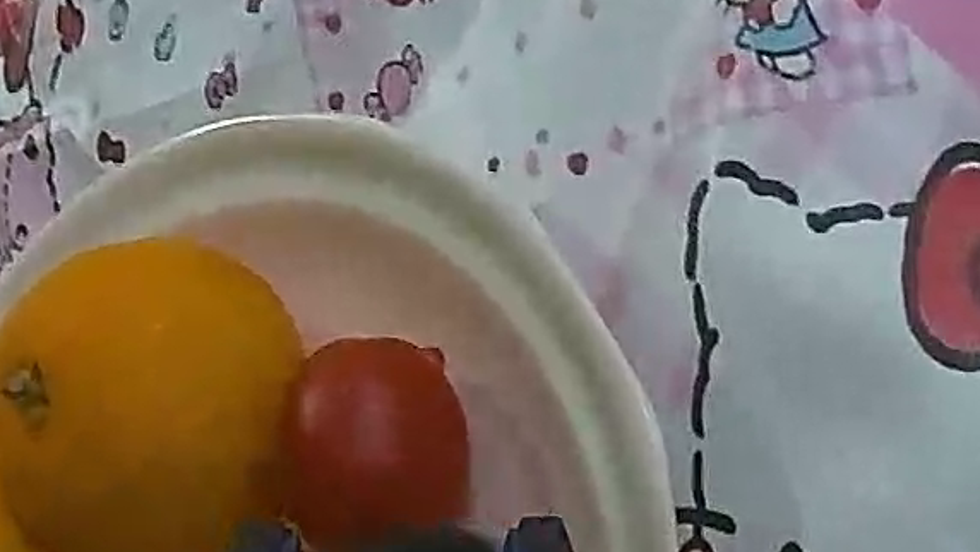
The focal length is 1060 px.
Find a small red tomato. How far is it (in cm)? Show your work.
Position in the image: (376, 427)
Endpoints: (285, 447), (468, 447)
Span in the image = 468 - 285 = 183 px
Physical span ~ 3.0 cm
Distance from the camera = focal length * physical span / span in the image = 1060 * 3.0 / 183 = 17.4 cm
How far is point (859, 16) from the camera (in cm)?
14.2
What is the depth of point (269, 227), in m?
0.198
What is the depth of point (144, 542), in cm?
17.5
